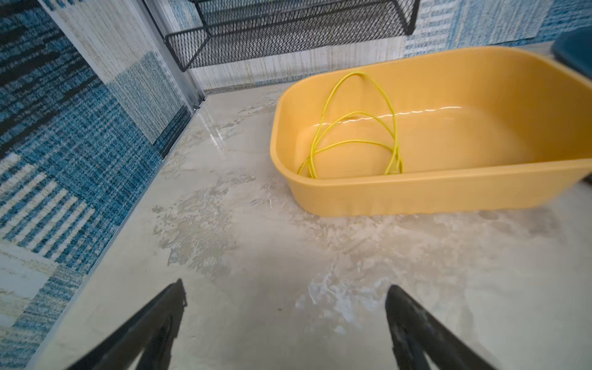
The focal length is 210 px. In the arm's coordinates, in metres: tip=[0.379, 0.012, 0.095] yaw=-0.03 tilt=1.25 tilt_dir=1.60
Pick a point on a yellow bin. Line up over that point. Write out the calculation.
Yellow bin: at (494, 111)
Going straight down, the gripper lands at: (304, 334)
Gap right in the picture ≈ 0.225 m
Gap up in the picture ≈ 0.171 m
Picture right, in the arm's axes = (cos(yaw), sin(yaw)) = (cos(-0.03), sin(-0.03)) = (1.000, -0.030)
Picture up, in the arm's axes = (-sin(yaw), cos(yaw)) = (0.030, 1.000)
Move = gap right × picture right + gap up × picture up = 0.225 × (1.000, -0.030) + 0.171 × (0.030, 1.000) = (0.230, 0.164) m
Target = tip + move = (0.379, 0.012) + (0.230, 0.164) = (0.609, 0.176) m
Distance to move = √(0.230² + 0.164²) = 0.282 m
Lined up before the move (within 0.02 m)? 0.282 ≥ 0.02, so no
